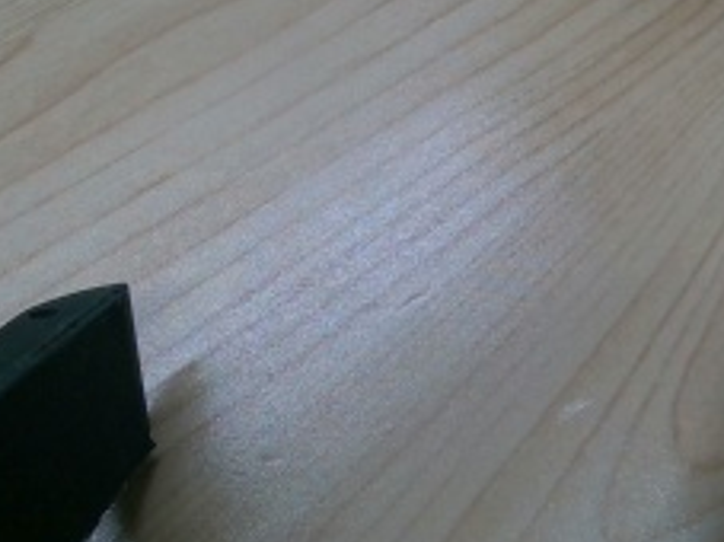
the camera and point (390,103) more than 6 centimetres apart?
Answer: yep
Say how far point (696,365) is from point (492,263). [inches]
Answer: 1.3 inches
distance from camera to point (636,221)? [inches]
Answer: 4.2 inches
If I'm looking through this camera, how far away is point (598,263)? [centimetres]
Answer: 10.5 centimetres
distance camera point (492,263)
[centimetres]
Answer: 10.6 centimetres
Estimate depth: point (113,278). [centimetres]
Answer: 10.9 centimetres
